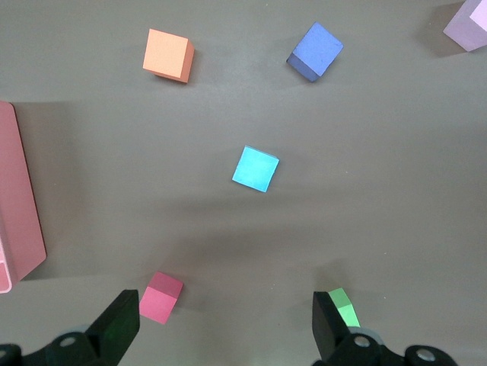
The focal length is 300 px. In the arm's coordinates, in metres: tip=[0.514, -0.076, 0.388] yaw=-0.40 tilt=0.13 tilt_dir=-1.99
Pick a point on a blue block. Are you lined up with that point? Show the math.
Blue block: pixel (256, 168)
Spot straight below the gripper: (240, 179)
Gap right in the image ≈ 0.027 m
Gap up in the image ≈ 0.019 m
Image right, in the arm's axes = (cos(yaw), sin(yaw)) = (cos(-0.40), sin(-0.40)) = (0.921, -0.389)
Image up, in the arm's axes = (-sin(yaw), cos(yaw)) = (0.389, 0.921)
Move = gap right × image right + gap up × image up = 0.027 × (0.921, -0.389) + 0.019 × (0.389, 0.921) = (0.032, 0.007) m
Target = tip + move = (0.514, -0.076) + (0.032, 0.007) = (0.546, -0.069) m
Distance to move = √(0.032² + 0.007²) = 0.033 m
Lined up (within 0.02 m)? 0.033 ≥ 0.02, so no
